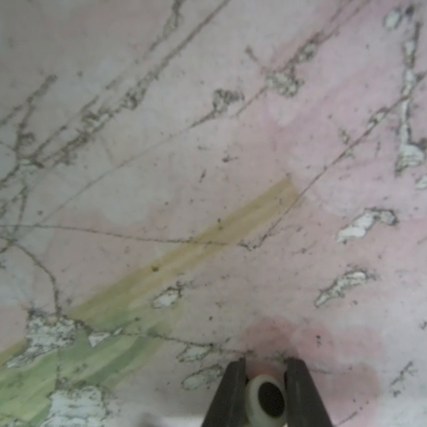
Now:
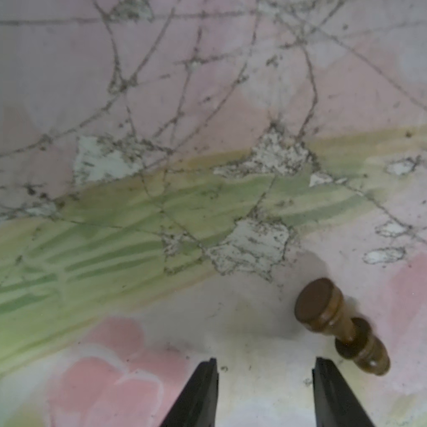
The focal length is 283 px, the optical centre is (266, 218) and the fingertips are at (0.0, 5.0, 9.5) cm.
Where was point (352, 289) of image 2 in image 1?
[189, 416]
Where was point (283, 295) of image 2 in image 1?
out of view
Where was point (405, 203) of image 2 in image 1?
[192, 326]
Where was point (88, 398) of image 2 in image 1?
out of view
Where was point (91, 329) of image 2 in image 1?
out of view
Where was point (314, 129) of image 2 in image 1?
[66, 301]
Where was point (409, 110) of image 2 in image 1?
[141, 249]
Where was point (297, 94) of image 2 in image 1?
[35, 281]
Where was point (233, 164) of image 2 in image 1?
[19, 354]
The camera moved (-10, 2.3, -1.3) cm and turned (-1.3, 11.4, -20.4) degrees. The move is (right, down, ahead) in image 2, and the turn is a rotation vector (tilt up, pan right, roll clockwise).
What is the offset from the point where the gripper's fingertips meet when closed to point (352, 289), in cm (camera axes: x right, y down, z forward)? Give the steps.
Same point in image 1: (189, 416)
Lens distortion: small
With the camera's turn undone = (189, 416) rotated by (1.3, -11.4, 20.4) degrees = (55, 374)
Disparity in x = 55 - 352 = -297 px
Pixels from centre = 55 - 266 = -211 px
Depth = (focal length × move right - pixels from centre × move ahead) / disparity = (283 × (-10) - (-211) × (-1.3)) / (-297) = (-2830 - 274.3) / (-297) = -3104.3 / (-297) = 10.5 cm
Right of the camera ≈ 3.2 cm
Down from the camera ≈ 2.4 cm
Offset = (right, down, depth) - fingertips = (3.2, 2.4, 10.5) - (0.0, 5.0, 9.5) = (3.2, -2.6, 1.0) cm
Between the fingers? no
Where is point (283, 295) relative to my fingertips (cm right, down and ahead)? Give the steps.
Same point in image 1: out of view, so can't triangulate
Estimated depth ≈ 10.4 cm
Right of the camera = (x - centre x) × depth / focal length = (283 - 266) × 10.4 / 283 = 0.6 cm
Down from the camera = (y - centre y) × depth / focal length = (295 - 218) × 10.4 / 283 = 2.8 cm
Offset = (right, down, depth) - fingertips = (0.6, 2.8, 10.4) - (0.0, 5.0, 9.5) = (0.6, -2.2, 0.9) cm
Between the fingers? no
